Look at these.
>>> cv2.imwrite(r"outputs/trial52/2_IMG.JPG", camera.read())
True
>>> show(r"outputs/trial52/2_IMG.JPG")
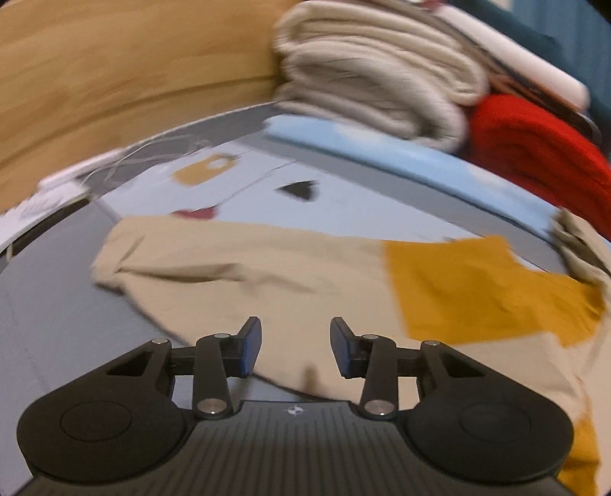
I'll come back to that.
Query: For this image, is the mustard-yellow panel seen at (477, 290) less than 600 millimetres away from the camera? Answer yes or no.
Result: yes
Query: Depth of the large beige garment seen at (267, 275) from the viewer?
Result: 282 millimetres
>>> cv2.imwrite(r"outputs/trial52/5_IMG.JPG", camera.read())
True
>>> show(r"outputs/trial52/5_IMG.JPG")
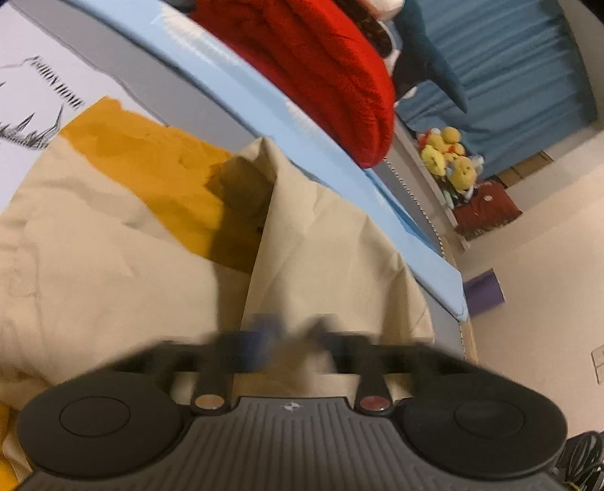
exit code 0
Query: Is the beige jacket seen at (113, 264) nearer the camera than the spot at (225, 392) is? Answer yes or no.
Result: no
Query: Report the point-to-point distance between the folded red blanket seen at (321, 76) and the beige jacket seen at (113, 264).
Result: 495 millimetres
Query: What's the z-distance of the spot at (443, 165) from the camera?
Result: 1128 millimetres
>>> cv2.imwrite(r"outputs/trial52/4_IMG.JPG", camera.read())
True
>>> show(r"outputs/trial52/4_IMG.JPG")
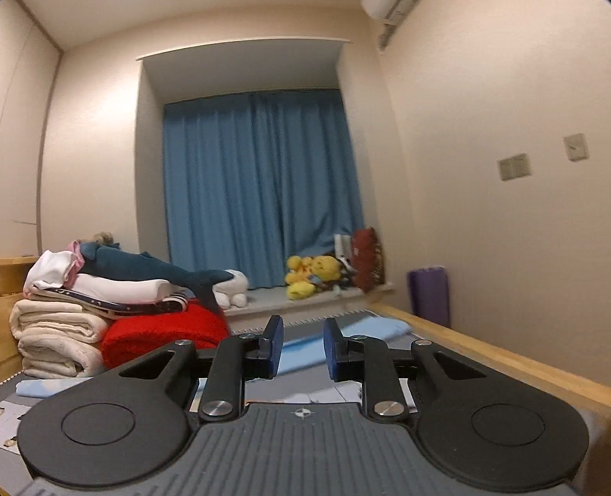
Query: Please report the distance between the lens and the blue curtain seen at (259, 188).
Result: 2323 millimetres
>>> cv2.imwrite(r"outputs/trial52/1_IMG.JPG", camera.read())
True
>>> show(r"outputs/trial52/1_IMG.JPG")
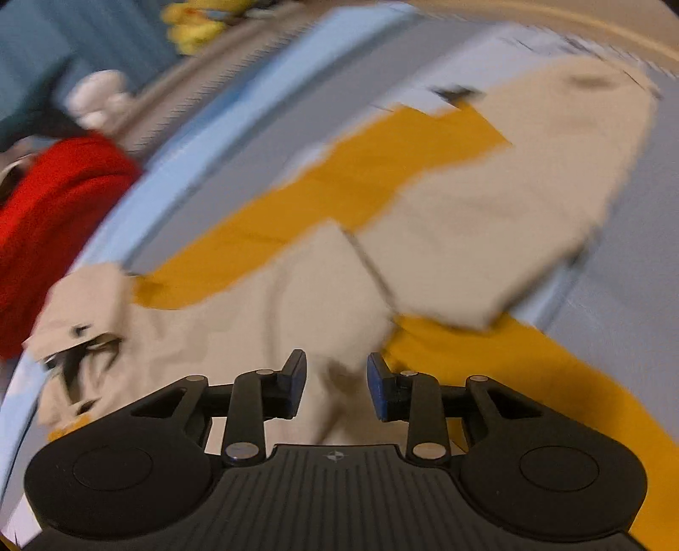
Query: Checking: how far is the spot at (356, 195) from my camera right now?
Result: 299 millimetres
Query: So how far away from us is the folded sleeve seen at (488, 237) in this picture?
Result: 214 millimetres
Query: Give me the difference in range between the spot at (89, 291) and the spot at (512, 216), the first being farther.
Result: 144 millimetres
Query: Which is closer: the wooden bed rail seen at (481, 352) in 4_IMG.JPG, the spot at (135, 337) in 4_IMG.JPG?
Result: the wooden bed rail seen at (481, 352) in 4_IMG.JPG
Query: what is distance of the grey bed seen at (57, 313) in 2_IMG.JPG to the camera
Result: 218 millimetres
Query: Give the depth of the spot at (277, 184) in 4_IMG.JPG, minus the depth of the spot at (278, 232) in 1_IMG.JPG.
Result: 2029 millimetres
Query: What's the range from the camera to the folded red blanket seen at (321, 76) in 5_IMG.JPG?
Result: 466 millimetres
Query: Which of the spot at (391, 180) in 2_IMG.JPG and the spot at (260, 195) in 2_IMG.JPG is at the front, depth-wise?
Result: the spot at (260, 195) in 2_IMG.JPG
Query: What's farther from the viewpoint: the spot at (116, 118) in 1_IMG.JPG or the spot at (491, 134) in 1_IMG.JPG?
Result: the spot at (116, 118) in 1_IMG.JPG
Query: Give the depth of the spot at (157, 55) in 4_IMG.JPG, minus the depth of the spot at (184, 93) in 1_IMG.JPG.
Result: 647 millimetres
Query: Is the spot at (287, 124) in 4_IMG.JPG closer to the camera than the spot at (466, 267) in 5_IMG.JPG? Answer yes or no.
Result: no
